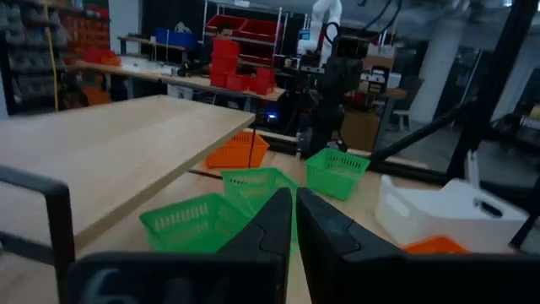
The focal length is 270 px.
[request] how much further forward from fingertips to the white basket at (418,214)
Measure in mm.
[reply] 249 millimetres
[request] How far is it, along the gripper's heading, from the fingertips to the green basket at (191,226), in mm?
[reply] 223 millimetres
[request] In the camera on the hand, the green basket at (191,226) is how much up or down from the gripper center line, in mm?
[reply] down 167 millimetres
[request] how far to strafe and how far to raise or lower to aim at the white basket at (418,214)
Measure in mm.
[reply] right 205 millimetres, then down 164 millimetres
